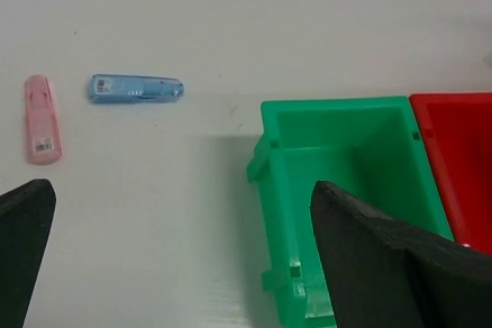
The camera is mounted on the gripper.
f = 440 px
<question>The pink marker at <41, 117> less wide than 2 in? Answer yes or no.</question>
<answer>yes</answer>
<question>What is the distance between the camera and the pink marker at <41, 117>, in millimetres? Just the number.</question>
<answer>376</answer>
